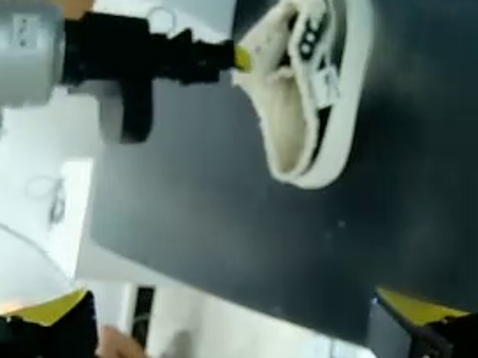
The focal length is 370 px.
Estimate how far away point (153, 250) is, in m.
0.594
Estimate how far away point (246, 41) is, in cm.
38.7
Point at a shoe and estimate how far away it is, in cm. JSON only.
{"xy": [310, 48], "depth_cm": 33.4}
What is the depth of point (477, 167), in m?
0.263
